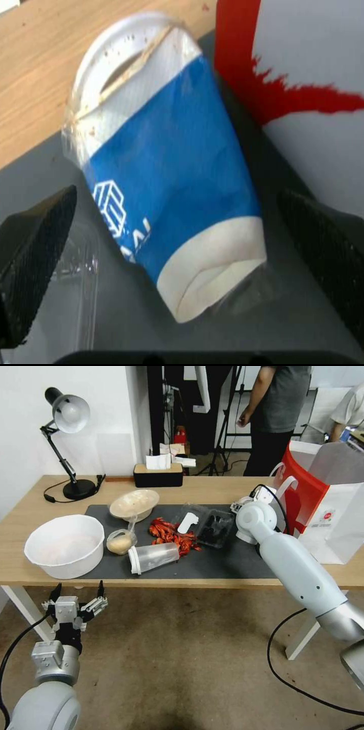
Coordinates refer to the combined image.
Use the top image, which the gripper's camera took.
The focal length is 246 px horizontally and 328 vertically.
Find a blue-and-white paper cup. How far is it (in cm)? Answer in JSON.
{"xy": [170, 167], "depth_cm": 13.8}
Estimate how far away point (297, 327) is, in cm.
13.6
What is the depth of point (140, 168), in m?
0.14
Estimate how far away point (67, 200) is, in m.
0.11
